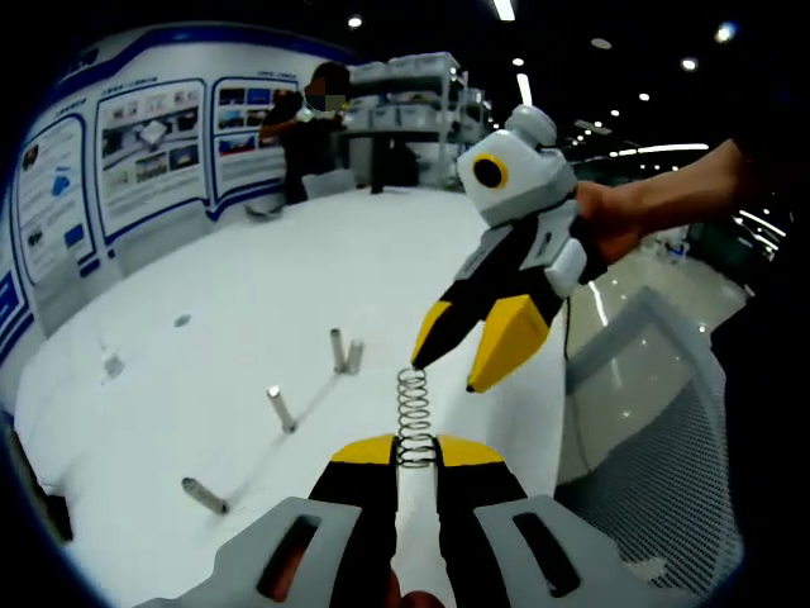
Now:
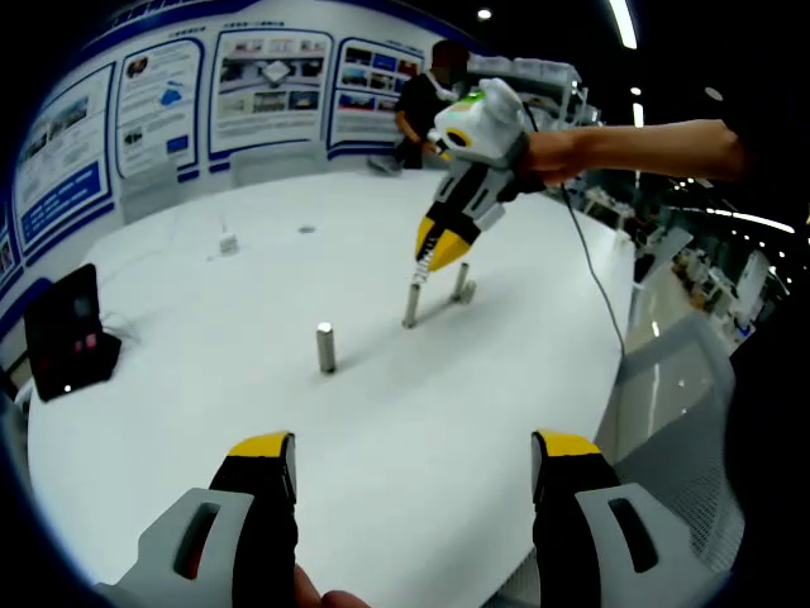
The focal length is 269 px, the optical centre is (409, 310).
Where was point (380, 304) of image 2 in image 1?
[257, 406]
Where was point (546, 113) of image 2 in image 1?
[428, 107]
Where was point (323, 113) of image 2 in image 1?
[205, 165]
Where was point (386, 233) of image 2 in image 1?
[261, 299]
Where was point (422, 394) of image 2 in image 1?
hidden
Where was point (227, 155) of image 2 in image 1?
[121, 235]
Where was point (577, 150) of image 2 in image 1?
moved
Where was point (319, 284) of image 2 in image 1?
[196, 395]
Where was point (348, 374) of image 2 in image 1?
[243, 508]
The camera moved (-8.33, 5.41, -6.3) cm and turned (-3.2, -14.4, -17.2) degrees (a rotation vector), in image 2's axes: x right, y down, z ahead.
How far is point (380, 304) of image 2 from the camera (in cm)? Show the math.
Match in image 1: (257, 406)
Lens distortion: too large to triangulate
Depth by eye ≈ 35.4 cm
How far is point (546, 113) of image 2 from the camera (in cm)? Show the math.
Match in image 1: (428, 107)
Lens distortion: too large to triangulate
Depth by eye ≈ 173.4 cm
